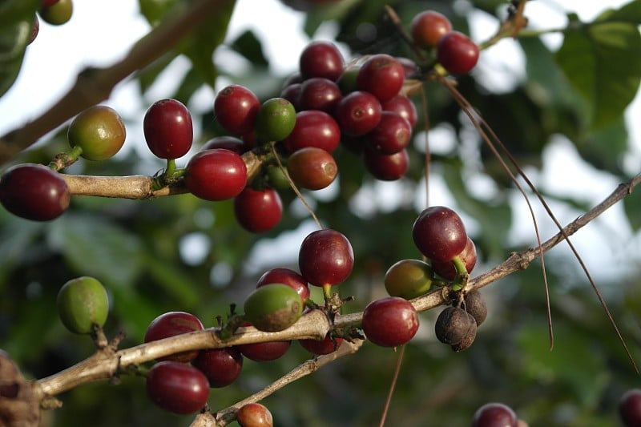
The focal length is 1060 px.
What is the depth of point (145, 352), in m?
0.24
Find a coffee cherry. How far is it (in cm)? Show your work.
Position in the image: (177, 387)
Edge pixels: (147, 376), (207, 398)
Size in the image = √((207 - 147)² + (398 - 376)²) = 64 px
Actual size ≈ 1.5 cm
Depth = focal length × actual size / size in the image = 1060 × 1.5 / 64 = 24.8 cm
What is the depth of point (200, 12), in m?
0.18
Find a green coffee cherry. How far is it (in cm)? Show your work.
Position in the image: (82, 304)
Edge pixels: (80, 333), (84, 276)
Size in the image = √((84 - 80)² + (333 - 276)²) = 57 px
Actual size ≈ 1.4 cm
Depth = focal length × actual size / size in the image = 1060 × 1.4 / 57 = 26.0 cm
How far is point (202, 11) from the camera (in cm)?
18.2
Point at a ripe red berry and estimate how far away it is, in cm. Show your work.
Position in the image: (215, 175)
Edge pixels: (185, 176), (246, 173)
Size in the image = √((246 - 185)² + (176 - 173)²) = 61 px
Actual size ≈ 1.6 cm
Depth = focal length × actual size / size in the image = 1060 × 1.6 / 61 = 27.8 cm
